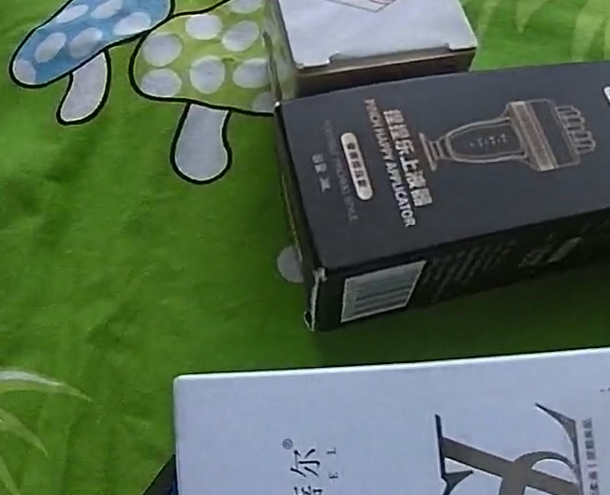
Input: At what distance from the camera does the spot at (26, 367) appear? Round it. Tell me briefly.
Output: I'd say 13 cm.
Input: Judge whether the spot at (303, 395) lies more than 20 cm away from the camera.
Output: no
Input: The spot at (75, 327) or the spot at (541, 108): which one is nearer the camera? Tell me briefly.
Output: Pretty sure it's the spot at (541, 108).
